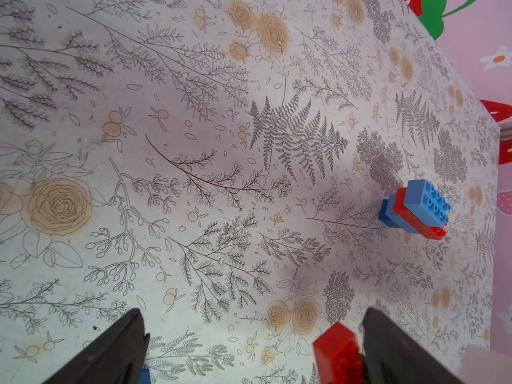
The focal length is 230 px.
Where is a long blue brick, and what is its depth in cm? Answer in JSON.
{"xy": [385, 218], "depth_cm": 34.2}
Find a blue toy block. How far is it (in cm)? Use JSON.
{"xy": [426, 203], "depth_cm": 26.5}
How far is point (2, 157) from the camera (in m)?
0.148
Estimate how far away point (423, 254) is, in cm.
40.7
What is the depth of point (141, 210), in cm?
18.6
